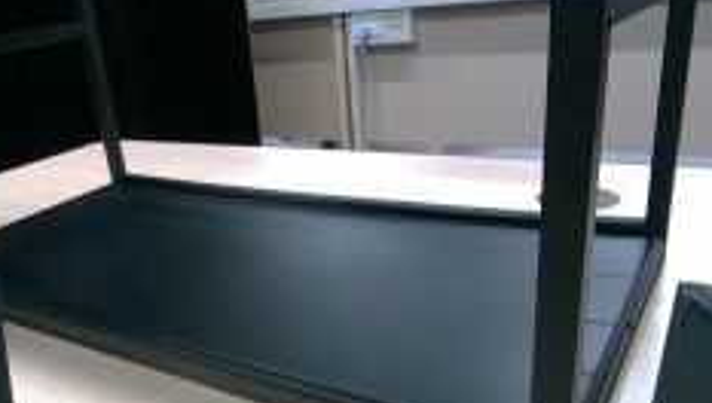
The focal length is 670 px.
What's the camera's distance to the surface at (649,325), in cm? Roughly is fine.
approx. 31 cm
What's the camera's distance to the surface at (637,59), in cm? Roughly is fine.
approx. 160 cm
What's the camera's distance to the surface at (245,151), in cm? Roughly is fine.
approx. 72 cm
